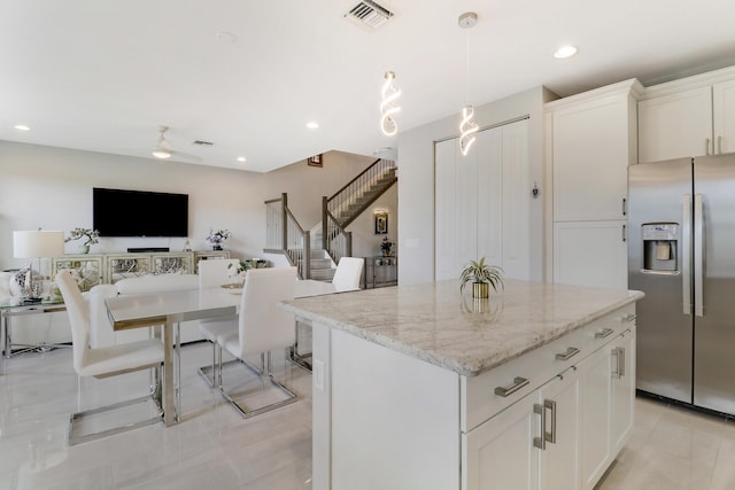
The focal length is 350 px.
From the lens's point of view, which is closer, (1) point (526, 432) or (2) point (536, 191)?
(1) point (526, 432)

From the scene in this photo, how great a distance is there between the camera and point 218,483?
1812 mm

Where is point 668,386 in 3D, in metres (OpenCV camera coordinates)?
(2.24, 1.05, 2.62)

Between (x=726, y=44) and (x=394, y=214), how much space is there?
6853mm

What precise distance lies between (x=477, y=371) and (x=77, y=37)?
3217mm

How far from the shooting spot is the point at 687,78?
274cm

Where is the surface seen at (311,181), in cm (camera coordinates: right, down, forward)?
(-136, -154, 864)

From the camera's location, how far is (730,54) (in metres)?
2.71

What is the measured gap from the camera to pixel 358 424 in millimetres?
1298

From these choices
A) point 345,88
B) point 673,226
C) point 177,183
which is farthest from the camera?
point 177,183

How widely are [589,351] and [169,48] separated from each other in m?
3.21

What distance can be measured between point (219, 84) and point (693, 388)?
174 inches

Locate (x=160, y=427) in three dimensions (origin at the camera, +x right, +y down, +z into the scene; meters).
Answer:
(-1.38, 1.21, 2.35)

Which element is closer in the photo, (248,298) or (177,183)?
(248,298)

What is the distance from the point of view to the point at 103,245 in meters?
5.95

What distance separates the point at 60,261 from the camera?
5188 millimetres

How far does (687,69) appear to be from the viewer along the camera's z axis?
2.95 metres

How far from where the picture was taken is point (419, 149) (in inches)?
171

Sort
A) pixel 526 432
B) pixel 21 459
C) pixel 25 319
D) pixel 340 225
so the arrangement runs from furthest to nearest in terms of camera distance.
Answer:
1. pixel 340 225
2. pixel 25 319
3. pixel 21 459
4. pixel 526 432

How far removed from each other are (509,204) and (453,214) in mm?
679

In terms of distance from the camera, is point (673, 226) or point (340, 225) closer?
point (673, 226)

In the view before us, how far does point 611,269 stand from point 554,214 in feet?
2.13

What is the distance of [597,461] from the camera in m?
1.60
